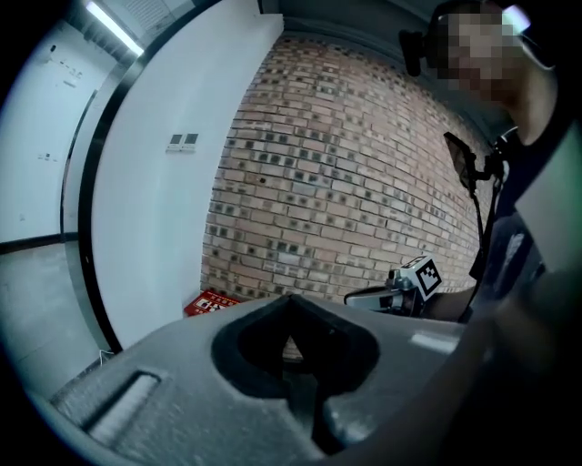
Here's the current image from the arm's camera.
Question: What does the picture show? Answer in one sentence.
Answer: A fisheye view from a gripper shows its dark jaws in front, a brick wall and a white wall behind, and a person wearing head-mounted gear on the right beside a device with a black-and-white square marker.

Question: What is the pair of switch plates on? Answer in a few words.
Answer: On the white wall

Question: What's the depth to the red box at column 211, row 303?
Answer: 59.4 cm

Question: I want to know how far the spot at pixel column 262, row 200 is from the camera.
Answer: 67.6 cm

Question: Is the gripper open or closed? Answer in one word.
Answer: Open

